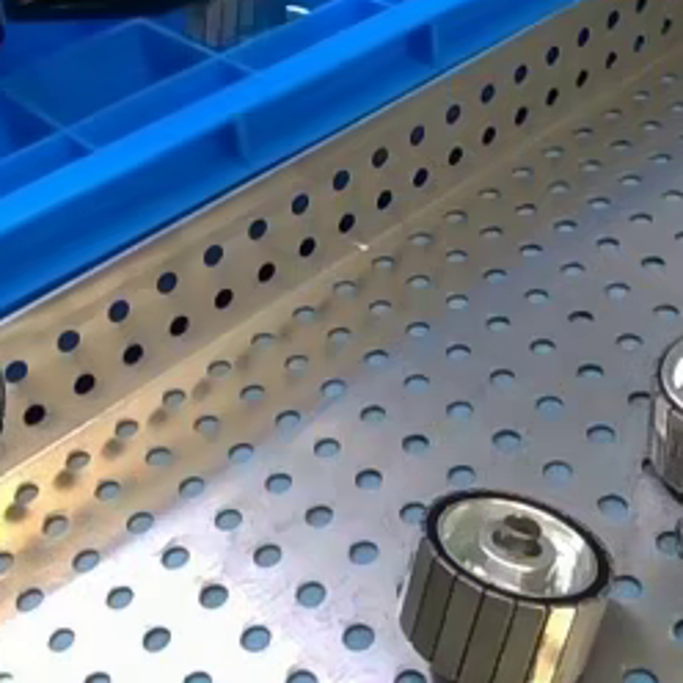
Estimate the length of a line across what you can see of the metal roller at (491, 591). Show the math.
Real size ~ 3.2 cm
Endpoints: (411, 565), (597, 625)
Apparent size = sqrt((597 - 411)**2 + (625 - 565)**2) = 195 px
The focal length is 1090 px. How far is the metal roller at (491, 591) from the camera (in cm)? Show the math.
Depth = focal length * real size / apparent size = 1090 * 3.2 / 195 = 17.9 cm
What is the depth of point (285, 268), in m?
0.299
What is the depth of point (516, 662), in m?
0.181
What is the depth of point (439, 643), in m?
0.187
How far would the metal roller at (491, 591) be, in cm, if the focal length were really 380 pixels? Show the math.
Depth = focal length * real size / apparent size = 380 * 3.2 / 195 = 6.2 cm
